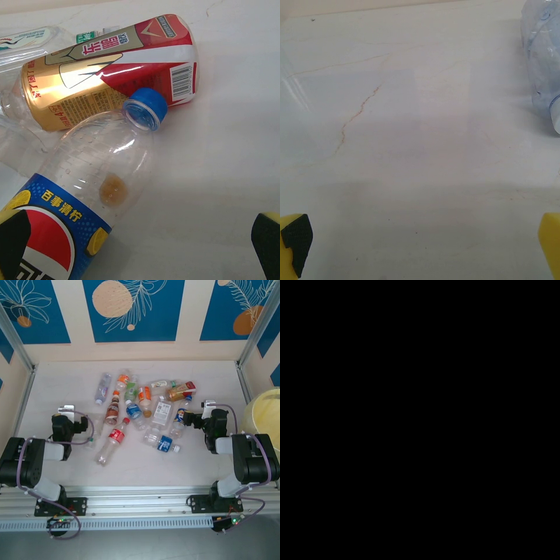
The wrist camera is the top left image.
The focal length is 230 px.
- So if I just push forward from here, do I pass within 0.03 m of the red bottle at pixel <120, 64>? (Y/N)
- N
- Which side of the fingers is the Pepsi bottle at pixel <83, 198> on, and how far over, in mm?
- Maybe 30 mm left.
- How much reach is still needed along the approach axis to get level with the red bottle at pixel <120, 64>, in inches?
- 4.3 in.
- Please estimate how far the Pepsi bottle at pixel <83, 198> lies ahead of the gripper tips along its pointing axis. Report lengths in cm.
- About 2.4 cm, forward only.
